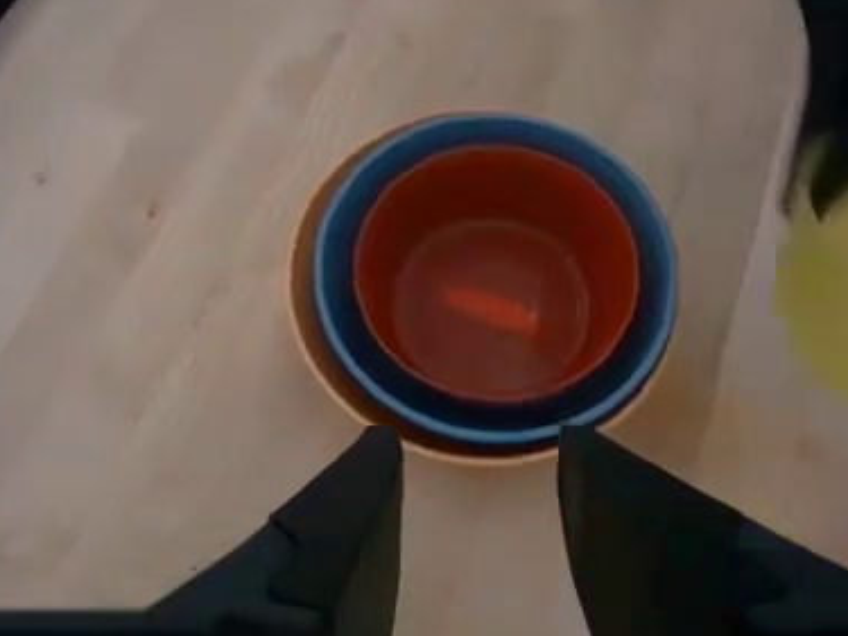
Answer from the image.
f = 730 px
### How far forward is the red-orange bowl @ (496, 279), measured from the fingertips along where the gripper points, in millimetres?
approximately 260 millimetres

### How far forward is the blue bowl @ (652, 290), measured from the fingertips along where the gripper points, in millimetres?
approximately 198 millimetres

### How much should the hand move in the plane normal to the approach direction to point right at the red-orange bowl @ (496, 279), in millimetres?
28 millimetres to the right, 45 millimetres down

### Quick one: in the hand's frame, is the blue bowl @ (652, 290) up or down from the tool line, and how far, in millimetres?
32 millimetres down

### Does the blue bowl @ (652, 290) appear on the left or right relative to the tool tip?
right

